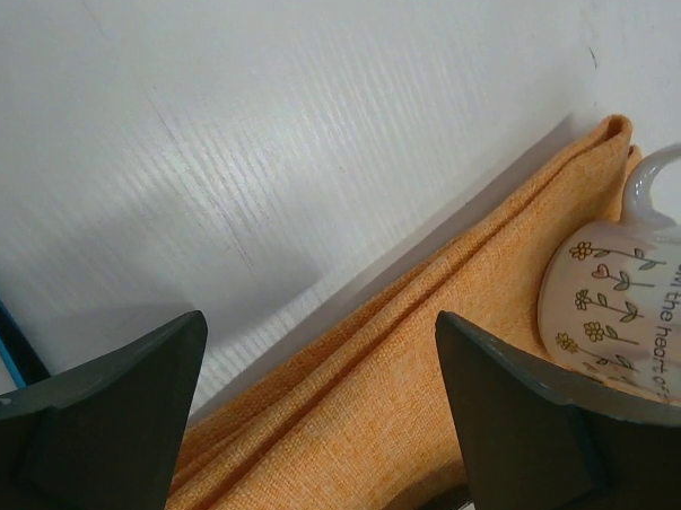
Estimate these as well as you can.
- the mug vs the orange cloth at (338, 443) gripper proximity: the orange cloth
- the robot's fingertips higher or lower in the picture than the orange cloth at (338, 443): higher
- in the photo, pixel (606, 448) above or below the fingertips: below
